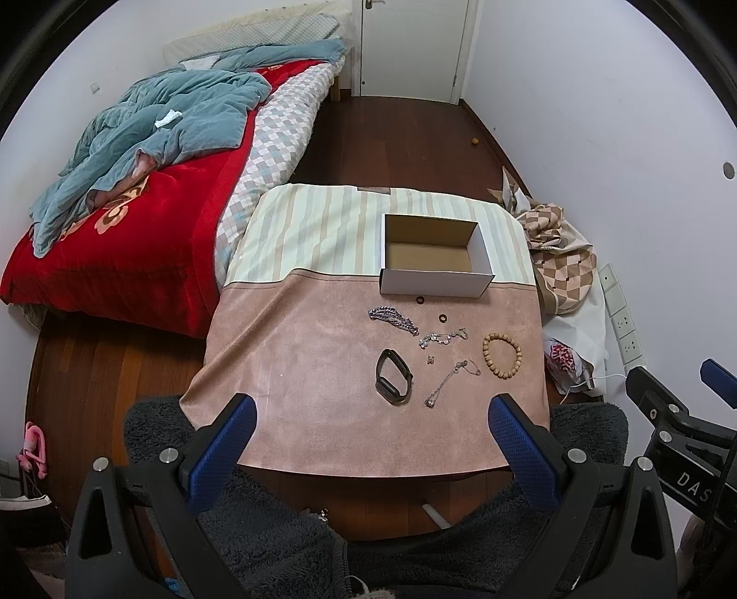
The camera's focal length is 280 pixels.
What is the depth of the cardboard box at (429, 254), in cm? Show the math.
Actual span ≈ 19.0 cm
Edges: (381, 253), (488, 257)
Span in pixels = √((488 - 381)² + (257 - 253)²) = 107 px
Distance = focal length × actual span / span in pixels = 280 × 19.0 / 107 = 49.7 cm
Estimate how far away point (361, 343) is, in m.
0.425
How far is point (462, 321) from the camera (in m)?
0.449
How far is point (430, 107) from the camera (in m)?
1.824
